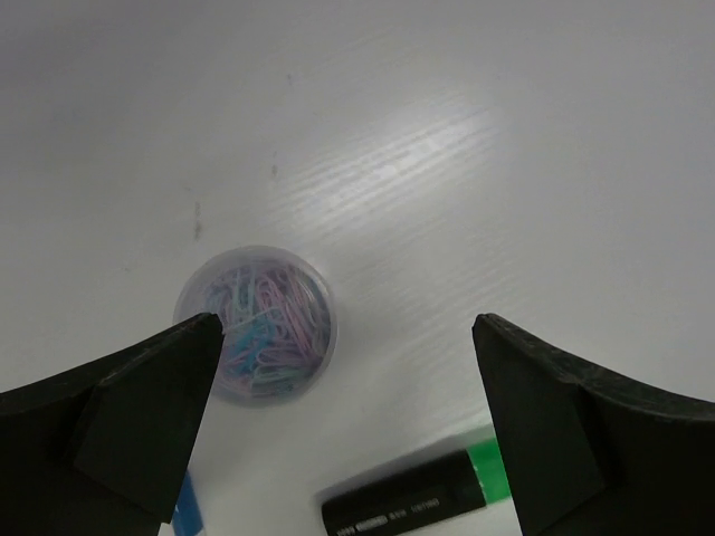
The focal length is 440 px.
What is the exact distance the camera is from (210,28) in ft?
0.653

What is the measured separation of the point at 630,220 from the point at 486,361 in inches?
4.99

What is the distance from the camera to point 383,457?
0.671 feet

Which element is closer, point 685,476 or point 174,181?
point 685,476

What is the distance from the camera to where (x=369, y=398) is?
204 mm

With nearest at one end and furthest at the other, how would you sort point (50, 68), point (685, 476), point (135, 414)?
point (685, 476) < point (135, 414) < point (50, 68)

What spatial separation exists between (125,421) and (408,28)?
7.78 inches

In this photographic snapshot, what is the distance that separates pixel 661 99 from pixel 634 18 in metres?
0.042

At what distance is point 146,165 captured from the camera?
198 mm

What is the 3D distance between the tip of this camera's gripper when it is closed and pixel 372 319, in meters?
0.055

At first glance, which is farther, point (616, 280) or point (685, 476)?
point (616, 280)

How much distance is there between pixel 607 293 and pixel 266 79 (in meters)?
0.190

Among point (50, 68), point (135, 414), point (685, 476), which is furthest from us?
point (50, 68)

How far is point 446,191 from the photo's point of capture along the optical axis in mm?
205

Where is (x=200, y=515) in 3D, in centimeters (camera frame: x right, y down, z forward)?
(-7.4, 11.1, 20.0)

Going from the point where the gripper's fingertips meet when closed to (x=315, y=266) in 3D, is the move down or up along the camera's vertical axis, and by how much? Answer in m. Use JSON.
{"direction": "up", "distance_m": 0.020}

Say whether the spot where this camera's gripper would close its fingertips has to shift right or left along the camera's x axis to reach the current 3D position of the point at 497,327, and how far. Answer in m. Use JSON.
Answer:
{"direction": "right", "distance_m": 0.046}

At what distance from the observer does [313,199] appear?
0.661 feet

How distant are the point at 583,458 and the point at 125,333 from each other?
0.624 feet

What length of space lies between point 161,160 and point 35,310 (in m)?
0.089

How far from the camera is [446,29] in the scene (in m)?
0.204

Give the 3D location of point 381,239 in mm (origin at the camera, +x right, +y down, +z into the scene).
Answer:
(10, -16, 203)

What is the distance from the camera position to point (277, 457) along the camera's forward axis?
20.2 cm

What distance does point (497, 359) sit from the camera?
12.6 cm

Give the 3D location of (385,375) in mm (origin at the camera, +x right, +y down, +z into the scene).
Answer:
(12, 47, 204)

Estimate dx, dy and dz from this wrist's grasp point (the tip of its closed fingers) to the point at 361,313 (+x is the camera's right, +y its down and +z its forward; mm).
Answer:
(6, 2, 54)
